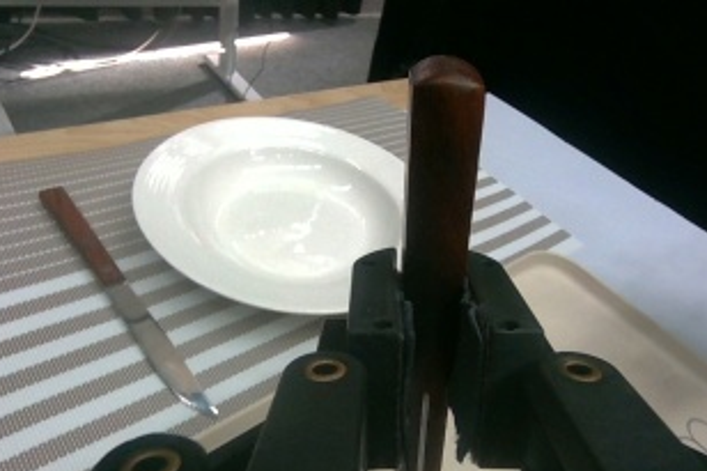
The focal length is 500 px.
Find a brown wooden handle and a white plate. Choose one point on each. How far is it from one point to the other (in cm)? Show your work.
Brown wooden handle: pixel (446, 79), depth ≈ 7.2 cm
White plate: pixel (269, 194), depth ≈ 38.8 cm
Difference across the image ≈ 10.0 cm
Depth difference = 38.8 - 7.2 = 31.6 cm
Total distance = √(difference across the image² + depth difference²) = √(10.0² + 31.6²) = 33.1 cm
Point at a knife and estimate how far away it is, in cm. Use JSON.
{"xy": [164, 359], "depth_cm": 27.2}
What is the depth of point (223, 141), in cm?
38.3
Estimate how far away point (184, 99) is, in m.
1.66
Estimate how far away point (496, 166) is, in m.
0.52
